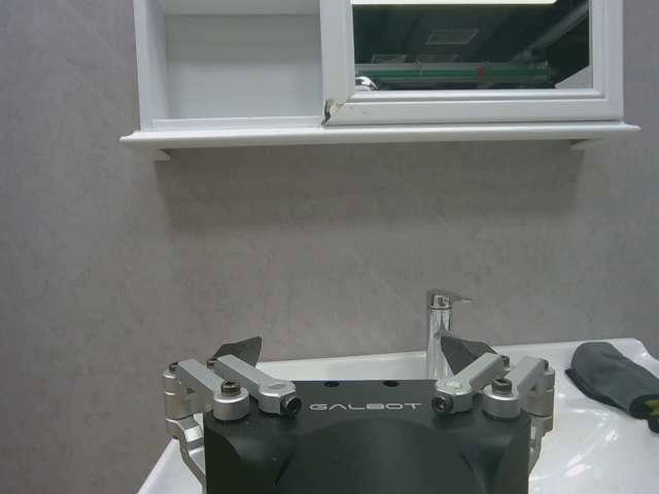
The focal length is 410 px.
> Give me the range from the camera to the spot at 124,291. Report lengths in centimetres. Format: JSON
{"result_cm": 66.5}
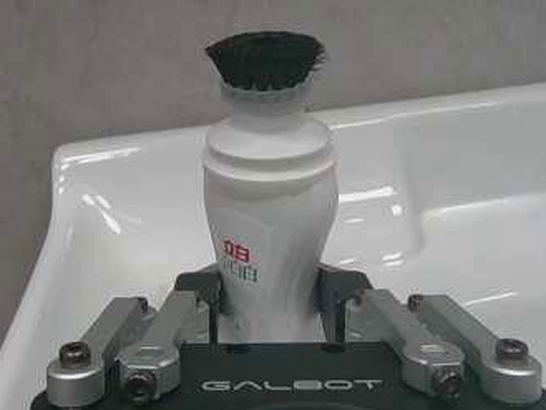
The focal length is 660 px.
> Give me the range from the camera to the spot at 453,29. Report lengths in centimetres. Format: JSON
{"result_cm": 40.0}
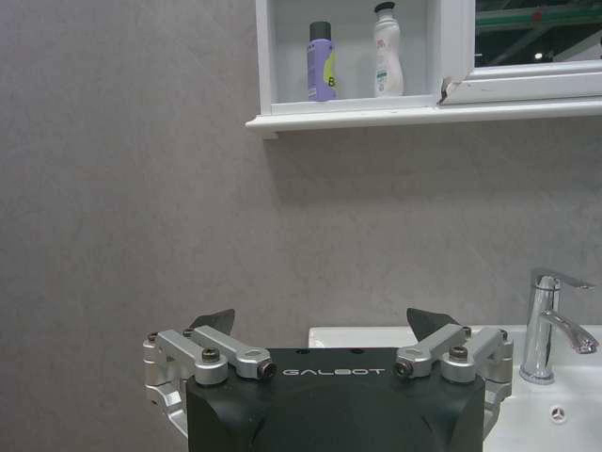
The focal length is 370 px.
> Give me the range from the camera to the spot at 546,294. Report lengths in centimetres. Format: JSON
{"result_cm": 57.2}
